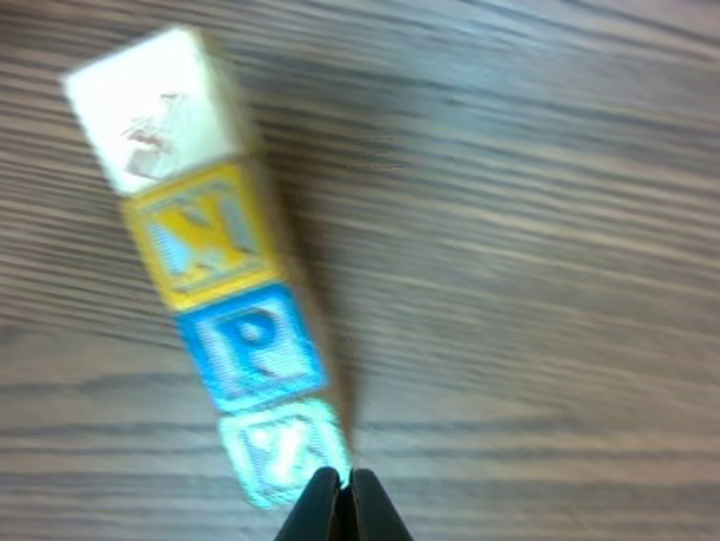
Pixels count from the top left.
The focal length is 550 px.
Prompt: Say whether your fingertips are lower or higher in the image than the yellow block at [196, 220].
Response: lower

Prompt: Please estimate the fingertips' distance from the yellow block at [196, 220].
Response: 0.072 meters

